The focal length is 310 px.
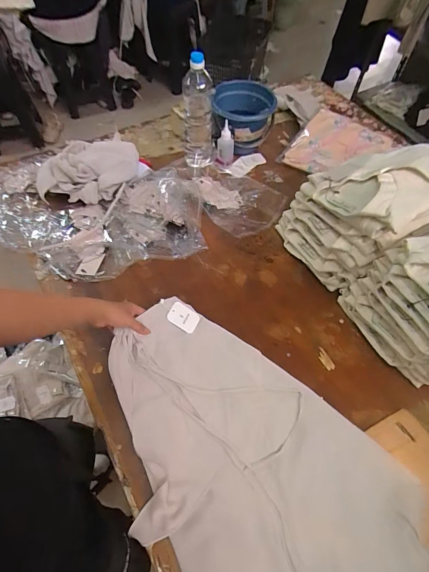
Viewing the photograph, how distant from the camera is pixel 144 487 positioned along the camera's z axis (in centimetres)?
50.1

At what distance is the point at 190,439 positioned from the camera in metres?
0.55

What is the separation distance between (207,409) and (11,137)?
8.085 feet

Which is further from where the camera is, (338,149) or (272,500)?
(338,149)

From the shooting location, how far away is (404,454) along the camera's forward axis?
561 millimetres

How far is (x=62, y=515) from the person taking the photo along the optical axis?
1.227 ft

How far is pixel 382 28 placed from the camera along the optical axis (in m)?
1.97

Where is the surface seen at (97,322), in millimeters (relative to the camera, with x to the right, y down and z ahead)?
(-223, 74, 584)

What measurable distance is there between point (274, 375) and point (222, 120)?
703 millimetres

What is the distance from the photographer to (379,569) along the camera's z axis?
0.44 metres

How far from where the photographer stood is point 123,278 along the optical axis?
2.550 feet

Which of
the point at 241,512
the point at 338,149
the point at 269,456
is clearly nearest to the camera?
the point at 241,512

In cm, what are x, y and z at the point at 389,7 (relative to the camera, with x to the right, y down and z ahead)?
(85.3, -133.2, 182.9)

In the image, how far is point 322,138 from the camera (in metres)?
1.10

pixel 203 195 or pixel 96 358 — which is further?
pixel 203 195

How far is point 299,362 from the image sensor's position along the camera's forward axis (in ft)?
2.22

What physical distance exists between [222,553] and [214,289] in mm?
534

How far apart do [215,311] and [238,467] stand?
13.45 inches

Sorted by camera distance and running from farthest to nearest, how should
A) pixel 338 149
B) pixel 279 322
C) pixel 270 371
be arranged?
pixel 338 149 > pixel 279 322 > pixel 270 371

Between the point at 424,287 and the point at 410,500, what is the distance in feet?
1.17

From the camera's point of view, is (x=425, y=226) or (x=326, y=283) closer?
(x=425, y=226)

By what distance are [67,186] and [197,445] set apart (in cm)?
76.2

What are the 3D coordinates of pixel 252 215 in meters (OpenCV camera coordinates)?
(0.102, -0.184, 0.928)
